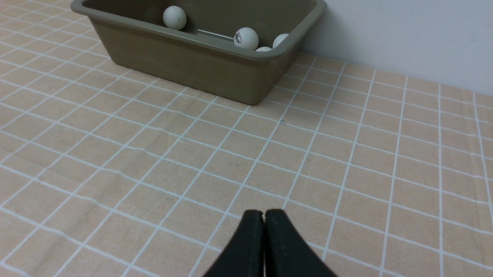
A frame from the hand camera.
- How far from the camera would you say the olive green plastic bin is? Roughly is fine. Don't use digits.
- forty-three centimetres
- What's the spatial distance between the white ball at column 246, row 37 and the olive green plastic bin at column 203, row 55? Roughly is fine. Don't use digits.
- fourteen centimetres
